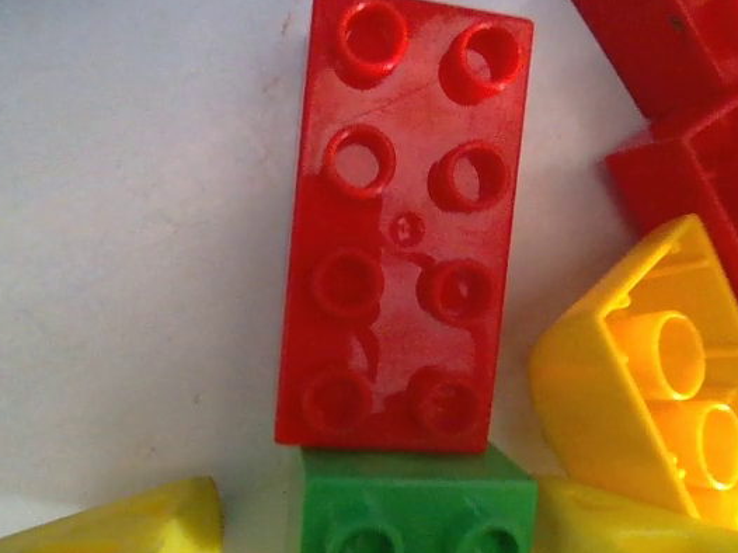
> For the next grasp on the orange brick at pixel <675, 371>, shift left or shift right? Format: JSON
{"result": "right"}
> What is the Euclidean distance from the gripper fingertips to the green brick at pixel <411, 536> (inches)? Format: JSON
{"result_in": 1.0}
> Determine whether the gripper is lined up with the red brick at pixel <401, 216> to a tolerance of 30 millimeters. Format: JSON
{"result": false}
